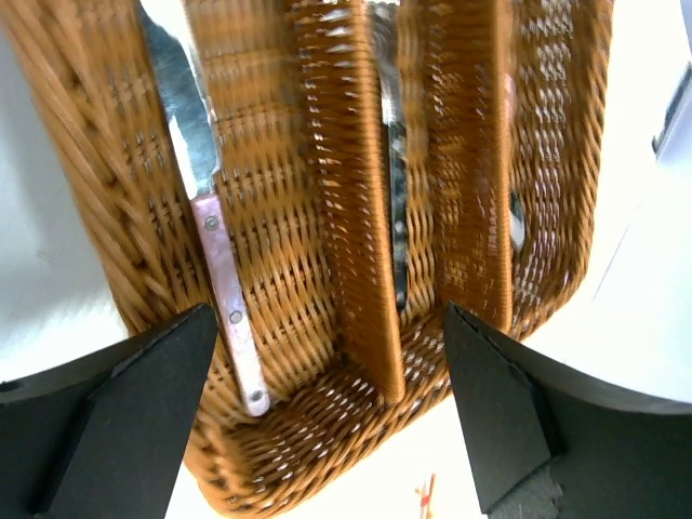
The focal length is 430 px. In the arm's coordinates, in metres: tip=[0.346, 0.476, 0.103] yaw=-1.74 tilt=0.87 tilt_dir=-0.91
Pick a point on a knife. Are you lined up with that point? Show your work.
Knife: at (169, 40)
Where the gripper would land if it went straight down: (238, 265)
Gap right in the picture ≈ -0.023 m
Gap up in the picture ≈ 0.094 m
Picture right, in the arm's axes = (cos(yaw), sin(yaw)) = (cos(-1.74), sin(-1.74)) = (-0.168, -0.986)
Picture up, in the arm's axes = (-sin(yaw), cos(yaw)) = (0.986, -0.168)
Move = gap right · picture right + gap up · picture up = -0.023 · (-0.168, -0.986) + 0.094 · (0.986, -0.168) = (0.097, 0.007) m
Goal = tip + move = (0.346, 0.476) + (0.097, 0.007) = (0.443, 0.483) m
Distance to move = √(0.097² + 0.007²) = 0.097 m
Lined up (within 0.02 m)? 0.097 ≥ 0.02, so no
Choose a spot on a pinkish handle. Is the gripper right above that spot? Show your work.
Pinkish handle: at (214, 238)
Where the gripper would land if it went straight down: (238, 265)
Gap right in the picture ≈ -0.013 m
Gap up in the picture ≈ 0.016 m
Picture right, in the arm's axes = (cos(yaw), sin(yaw)) = (cos(-1.74), sin(-1.74)) = (-0.168, -0.986)
Picture up, in the arm's axes = (-sin(yaw), cos(yaw)) = (0.986, -0.168)
Move = gap right · picture right + gap up · picture up = -0.013 · (-0.168, -0.986) + 0.016 · (0.986, -0.168) = (0.018, 0.010) m
Goal = tip + move = (0.346, 0.476) + (0.018, 0.010) = (0.364, 0.486) m
Distance to move = √(0.018² + 0.010²) = 0.021 m
Lined up (within 0.02 m)? 0.021 ≥ 0.02, so no
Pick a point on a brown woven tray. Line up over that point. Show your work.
Brown woven tray: at (314, 260)
Where the gripper would land if it went straight down: (238, 265)
Gap right in the picture ≈ 0.043 m
Gap up in the picture ≈ -0.004 m
Picture right, in the arm's axes = (cos(yaw), sin(yaw)) = (cos(-1.74), sin(-1.74)) = (-0.168, -0.986)
Picture up, in the arm's axes = (-sin(yaw), cos(yaw)) = (0.986, -0.168)
Move = gap right · picture right + gap up · picture up = 0.043 · (-0.168, -0.986) + (-0.004) · (0.986, -0.168) = (-0.011, -0.042) m
Goal = tip + move = (0.346, 0.476) + (-0.011, -0.042) = (0.335, 0.434) m
Distance to move = √((-0.011)² + (-0.042)²) = 0.043 m
Lined up already (within 0.02 m)? 0.043 ≥ 0.02, so no
